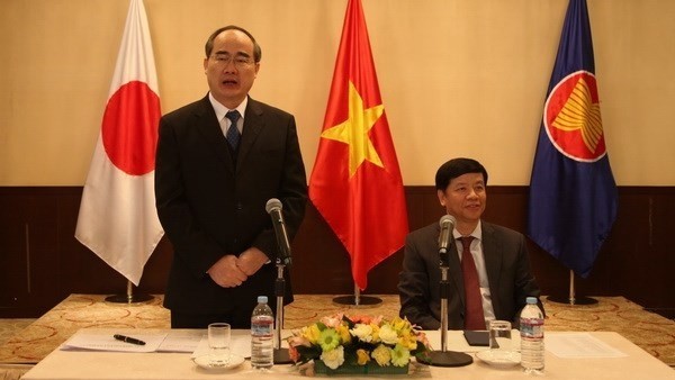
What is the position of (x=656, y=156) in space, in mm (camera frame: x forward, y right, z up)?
(6219, 2570, 267)

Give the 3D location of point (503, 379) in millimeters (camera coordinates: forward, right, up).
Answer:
(2248, 483, -552)

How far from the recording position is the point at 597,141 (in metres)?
5.91

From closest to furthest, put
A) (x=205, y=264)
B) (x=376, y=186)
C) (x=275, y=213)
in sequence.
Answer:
(x=275, y=213)
(x=205, y=264)
(x=376, y=186)

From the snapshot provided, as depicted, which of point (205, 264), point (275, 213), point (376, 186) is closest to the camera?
point (275, 213)

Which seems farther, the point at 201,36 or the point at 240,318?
the point at 201,36

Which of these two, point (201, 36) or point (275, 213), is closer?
point (275, 213)

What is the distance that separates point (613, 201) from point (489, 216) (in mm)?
947

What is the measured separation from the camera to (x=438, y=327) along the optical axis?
10.1ft

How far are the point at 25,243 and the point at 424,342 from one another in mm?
4678

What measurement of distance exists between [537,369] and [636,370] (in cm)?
30

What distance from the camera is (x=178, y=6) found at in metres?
6.14

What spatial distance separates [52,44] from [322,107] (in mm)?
2207

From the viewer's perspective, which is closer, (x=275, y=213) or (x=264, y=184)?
(x=275, y=213)

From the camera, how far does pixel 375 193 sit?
5.79 metres

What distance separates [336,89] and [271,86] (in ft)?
2.03

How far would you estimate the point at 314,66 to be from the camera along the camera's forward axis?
6.17 m

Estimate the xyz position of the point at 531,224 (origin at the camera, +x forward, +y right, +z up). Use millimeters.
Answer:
(6012, 1512, -267)

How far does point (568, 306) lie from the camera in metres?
5.96

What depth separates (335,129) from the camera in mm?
5812

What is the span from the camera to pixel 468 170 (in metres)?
3.38

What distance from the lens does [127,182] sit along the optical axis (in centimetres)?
584

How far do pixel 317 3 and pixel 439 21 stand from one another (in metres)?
0.98
